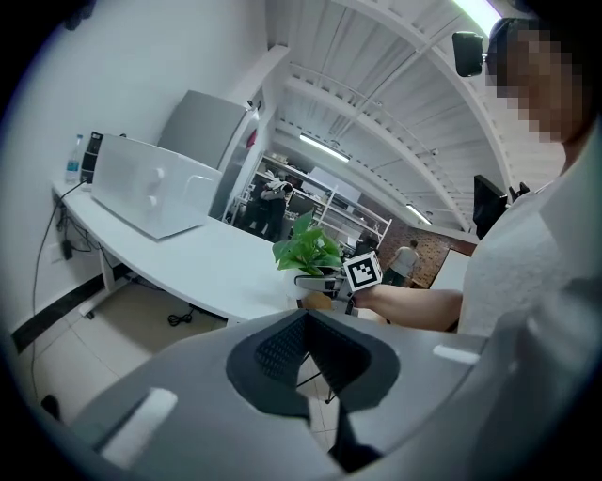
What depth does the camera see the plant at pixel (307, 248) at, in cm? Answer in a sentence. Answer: The plant at pixel (307, 248) has a depth from the camera of 31.0 centimetres.
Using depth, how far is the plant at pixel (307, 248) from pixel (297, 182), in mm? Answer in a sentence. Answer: The direct distance between the plant at pixel (307, 248) and pixel (297, 182) works out to 3831 millimetres.
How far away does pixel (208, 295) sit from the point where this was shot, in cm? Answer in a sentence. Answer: The estimated depth of pixel (208, 295) from the camera is 26.6 centimetres.
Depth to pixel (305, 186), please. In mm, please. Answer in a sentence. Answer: The z-distance from the camera to pixel (305, 186) is 3839 millimetres.
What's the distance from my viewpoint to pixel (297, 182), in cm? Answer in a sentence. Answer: The estimated depth of pixel (297, 182) from the camera is 378.1 centimetres.
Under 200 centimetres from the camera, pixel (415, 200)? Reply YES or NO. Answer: NO
